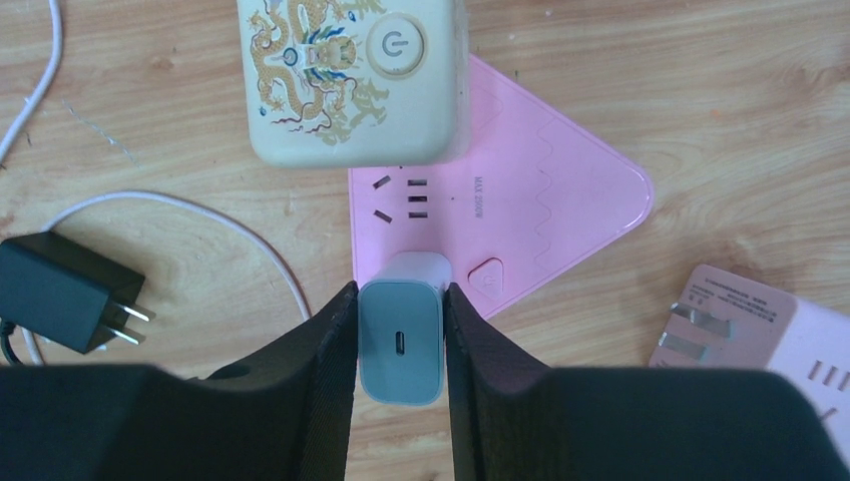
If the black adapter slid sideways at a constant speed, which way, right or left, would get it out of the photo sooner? left
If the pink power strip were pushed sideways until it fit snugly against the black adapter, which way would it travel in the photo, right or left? left
